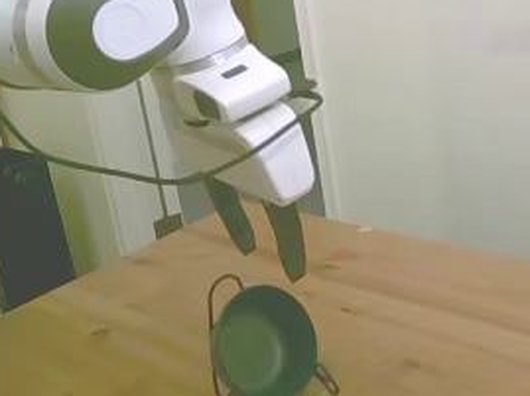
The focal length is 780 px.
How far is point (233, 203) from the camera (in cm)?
75.1
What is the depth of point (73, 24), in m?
0.53
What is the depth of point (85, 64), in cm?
53.8
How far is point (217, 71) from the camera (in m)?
0.62
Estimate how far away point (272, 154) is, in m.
0.61
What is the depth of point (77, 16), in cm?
52.8
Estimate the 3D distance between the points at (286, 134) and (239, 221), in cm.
17.9
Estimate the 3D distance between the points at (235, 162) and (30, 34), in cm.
19.7
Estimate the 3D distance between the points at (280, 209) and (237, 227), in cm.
10.9
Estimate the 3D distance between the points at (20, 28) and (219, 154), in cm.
19.9
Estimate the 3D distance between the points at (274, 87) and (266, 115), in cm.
2.3
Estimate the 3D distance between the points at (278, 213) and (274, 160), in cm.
7.6
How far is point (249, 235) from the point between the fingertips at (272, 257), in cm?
4.1
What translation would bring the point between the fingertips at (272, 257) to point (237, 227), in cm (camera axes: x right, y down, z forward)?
-3.6, -2.6, 1.7
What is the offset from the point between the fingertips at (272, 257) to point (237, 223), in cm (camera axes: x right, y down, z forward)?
-3.6, -3.0, 1.6
